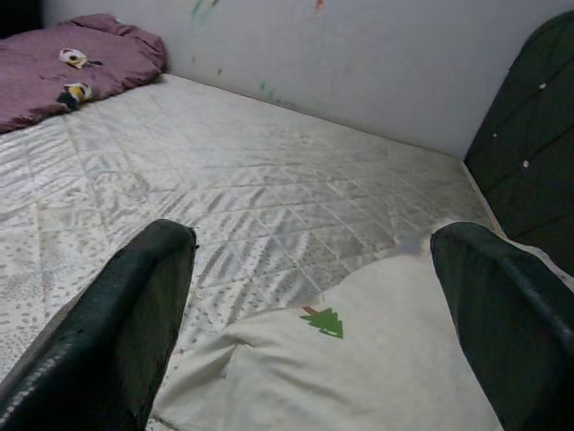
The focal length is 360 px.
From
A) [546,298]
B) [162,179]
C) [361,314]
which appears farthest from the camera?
[162,179]

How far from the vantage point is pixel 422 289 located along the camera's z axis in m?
0.439

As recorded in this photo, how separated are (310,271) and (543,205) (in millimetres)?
586

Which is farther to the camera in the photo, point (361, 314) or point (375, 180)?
point (375, 180)

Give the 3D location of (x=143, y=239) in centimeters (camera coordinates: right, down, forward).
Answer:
(-3.2, 0.6, 8.1)

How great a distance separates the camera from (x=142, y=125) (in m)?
1.027

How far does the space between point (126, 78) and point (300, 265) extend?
0.972 m

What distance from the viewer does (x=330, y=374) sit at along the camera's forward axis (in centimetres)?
34.3

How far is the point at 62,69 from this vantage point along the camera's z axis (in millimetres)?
1182

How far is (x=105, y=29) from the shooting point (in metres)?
1.415

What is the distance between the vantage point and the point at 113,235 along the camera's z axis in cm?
62.7

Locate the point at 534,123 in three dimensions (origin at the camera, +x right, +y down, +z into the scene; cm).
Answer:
(66.0, -23.5, 98.0)

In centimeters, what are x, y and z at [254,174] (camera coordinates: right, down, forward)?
(-8.5, -9.3, 92.9)

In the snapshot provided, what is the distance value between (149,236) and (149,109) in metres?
1.170

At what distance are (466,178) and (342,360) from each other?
107.3cm

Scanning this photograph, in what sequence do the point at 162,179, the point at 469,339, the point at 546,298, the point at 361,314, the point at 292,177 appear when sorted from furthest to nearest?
the point at 292,177, the point at 162,179, the point at 361,314, the point at 469,339, the point at 546,298

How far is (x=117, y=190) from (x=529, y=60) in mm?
1219

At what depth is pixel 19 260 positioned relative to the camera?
53.8 cm

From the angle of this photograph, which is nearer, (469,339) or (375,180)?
(469,339)

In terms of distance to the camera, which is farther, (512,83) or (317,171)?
(512,83)

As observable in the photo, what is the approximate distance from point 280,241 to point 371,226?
248 millimetres

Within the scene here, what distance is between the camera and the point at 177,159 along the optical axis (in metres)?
0.906

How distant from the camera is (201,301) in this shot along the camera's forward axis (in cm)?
55.1
